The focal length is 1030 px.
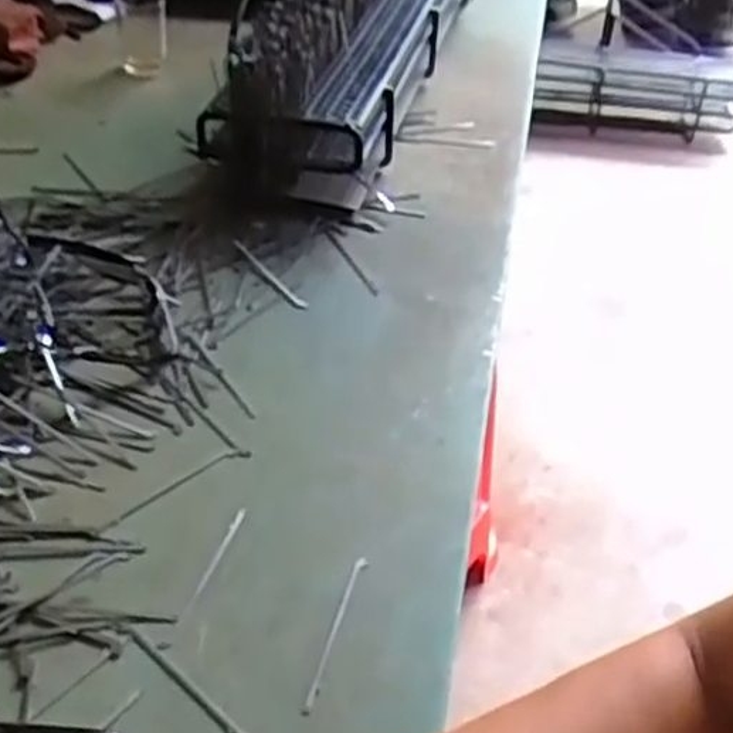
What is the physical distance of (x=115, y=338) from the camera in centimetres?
78.4

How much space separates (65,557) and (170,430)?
127 mm

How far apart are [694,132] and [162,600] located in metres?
2.272

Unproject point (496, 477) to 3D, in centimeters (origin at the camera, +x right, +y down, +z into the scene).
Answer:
(19.4, 16.6, 153.3)

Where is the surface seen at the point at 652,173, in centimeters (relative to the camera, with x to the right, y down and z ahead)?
(67.5, -45.4, 246.4)

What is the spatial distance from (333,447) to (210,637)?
0.576 ft

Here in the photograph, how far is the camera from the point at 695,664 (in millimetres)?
351

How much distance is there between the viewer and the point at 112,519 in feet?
2.060

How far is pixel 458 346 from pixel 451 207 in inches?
7.81

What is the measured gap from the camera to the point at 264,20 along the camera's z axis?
998 mm

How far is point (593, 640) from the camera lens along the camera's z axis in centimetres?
136.2

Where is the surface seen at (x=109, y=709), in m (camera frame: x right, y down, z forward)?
(-0.134, 0.179, 0.524)

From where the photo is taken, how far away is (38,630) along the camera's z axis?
0.558 metres

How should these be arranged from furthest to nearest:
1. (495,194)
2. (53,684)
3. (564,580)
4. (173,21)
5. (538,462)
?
(538,462), (564,580), (173,21), (495,194), (53,684)

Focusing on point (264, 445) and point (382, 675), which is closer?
point (382, 675)

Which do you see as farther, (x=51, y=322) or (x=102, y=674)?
(x=51, y=322)

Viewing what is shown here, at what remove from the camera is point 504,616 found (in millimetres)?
1343

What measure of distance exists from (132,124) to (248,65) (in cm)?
27.6

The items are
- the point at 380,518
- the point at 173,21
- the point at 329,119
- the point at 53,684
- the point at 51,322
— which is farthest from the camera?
the point at 173,21

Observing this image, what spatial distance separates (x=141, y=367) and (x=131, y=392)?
0.022m

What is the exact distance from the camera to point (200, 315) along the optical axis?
31.75 inches

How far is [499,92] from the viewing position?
1.153 metres

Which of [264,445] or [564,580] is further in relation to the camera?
[564,580]
